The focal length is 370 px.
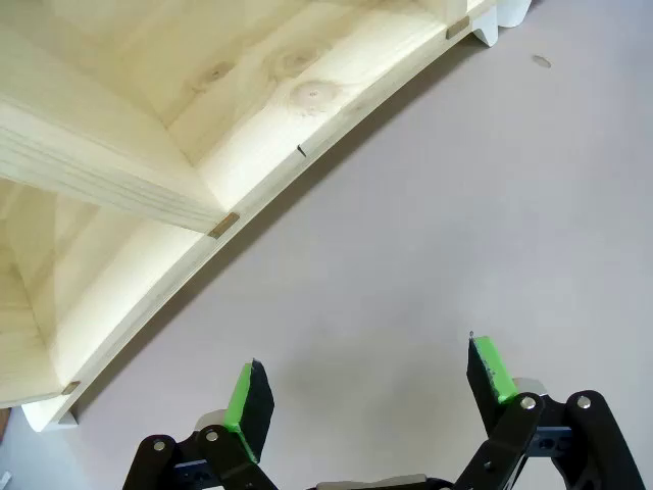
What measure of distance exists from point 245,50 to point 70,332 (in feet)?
0.761

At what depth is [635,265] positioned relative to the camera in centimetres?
19.7

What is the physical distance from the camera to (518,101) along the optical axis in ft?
0.749

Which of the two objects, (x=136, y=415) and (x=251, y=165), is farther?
(x=136, y=415)

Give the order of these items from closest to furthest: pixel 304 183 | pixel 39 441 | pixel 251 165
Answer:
pixel 251 165, pixel 304 183, pixel 39 441

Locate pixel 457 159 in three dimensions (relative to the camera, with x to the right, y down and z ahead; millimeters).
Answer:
(89, -62, 236)

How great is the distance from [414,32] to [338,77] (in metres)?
0.052

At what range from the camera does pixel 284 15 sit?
20.1cm

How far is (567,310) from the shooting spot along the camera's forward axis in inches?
8.21

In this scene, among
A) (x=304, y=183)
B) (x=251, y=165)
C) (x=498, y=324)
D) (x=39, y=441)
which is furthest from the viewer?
(x=39, y=441)

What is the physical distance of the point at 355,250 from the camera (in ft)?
0.809

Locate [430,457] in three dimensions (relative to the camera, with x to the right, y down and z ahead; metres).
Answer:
(0.071, 0.143, 0.220)

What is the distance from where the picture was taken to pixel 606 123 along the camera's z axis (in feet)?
0.686

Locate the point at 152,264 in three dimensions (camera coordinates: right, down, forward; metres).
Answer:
(-0.106, 0.009, 0.208)

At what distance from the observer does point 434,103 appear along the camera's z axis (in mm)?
243

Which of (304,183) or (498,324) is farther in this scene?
(304,183)

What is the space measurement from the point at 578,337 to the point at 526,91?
0.179m

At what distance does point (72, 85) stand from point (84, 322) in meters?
0.169

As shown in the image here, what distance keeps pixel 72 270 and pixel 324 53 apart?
0.747 feet

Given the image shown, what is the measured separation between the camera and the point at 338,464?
23.5cm

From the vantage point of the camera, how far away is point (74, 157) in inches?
3.95

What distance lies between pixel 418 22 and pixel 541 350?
218 mm

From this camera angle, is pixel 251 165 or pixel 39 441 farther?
pixel 39 441
